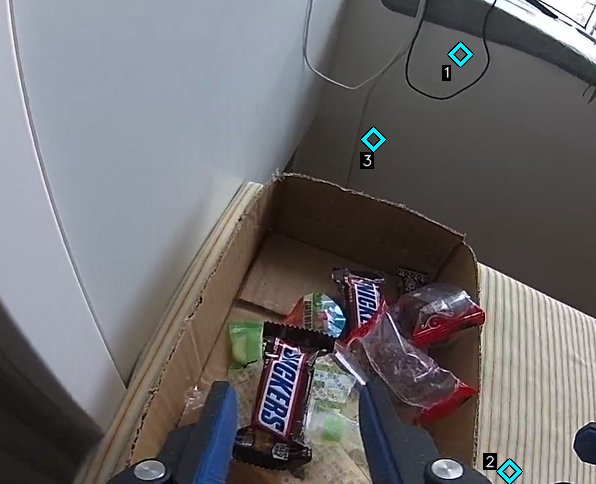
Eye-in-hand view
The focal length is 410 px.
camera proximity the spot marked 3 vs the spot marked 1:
The spot marked 1.
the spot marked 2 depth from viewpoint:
24.4 centimeters.
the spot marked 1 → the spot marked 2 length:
59.8 centimeters.
